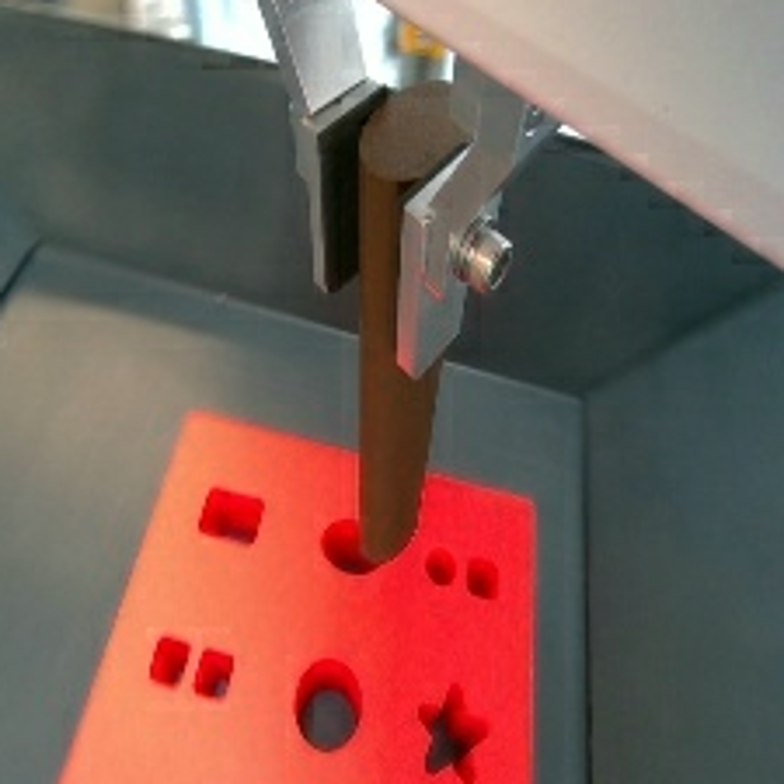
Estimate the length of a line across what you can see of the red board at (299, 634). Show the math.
True size ≈ 23.4 cm
Opposite edges: (112, 632), (530, 638)
Apparent size = √((530 - 112)² + (638 - 632)²) = 418 px
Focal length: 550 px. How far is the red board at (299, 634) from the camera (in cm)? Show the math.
Depth = focal length · true size / apparent size = 550 · 23.4 / 418 = 30.8 cm
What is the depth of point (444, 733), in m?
0.31
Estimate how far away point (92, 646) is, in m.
0.34
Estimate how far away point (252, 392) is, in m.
0.43
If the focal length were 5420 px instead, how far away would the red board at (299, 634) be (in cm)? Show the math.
Depth = focal length · true size / apparent size = 5420 · 23.4 / 418 = 303.4 cm
